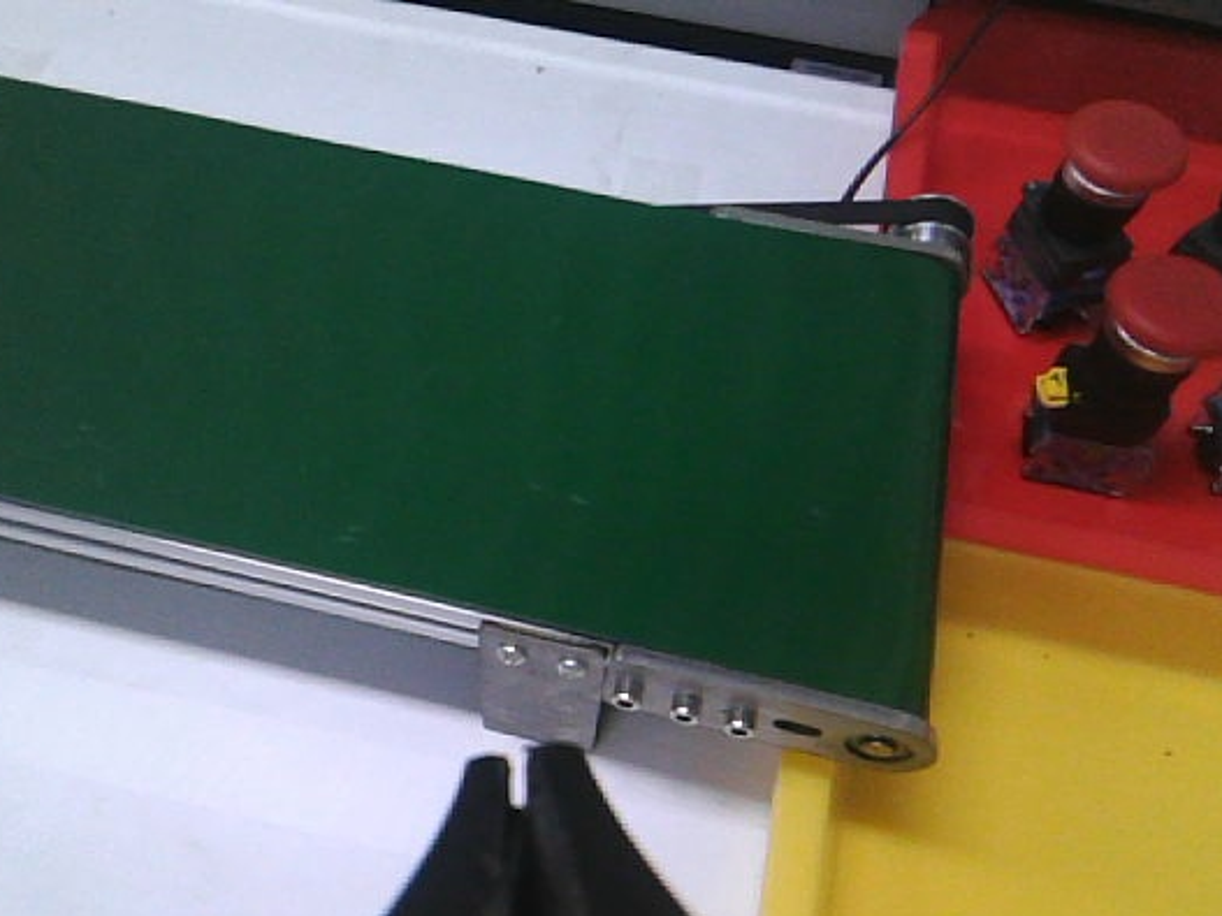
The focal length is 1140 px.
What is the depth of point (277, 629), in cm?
36.0
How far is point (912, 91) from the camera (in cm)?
44.4
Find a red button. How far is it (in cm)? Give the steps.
Position in the image: (1128, 149)
Edge pixels: (1067, 147), (1186, 147)
Size in pixels = 1186 − 1067 = 119 px
Real size ≈ 3.6 cm
Distance = focal length × real size / size in pixels = 1140 × 3.6 / 119 = 34.5 cm
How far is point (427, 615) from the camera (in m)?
0.290
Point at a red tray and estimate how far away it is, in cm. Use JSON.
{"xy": [988, 137], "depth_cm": 47.3}
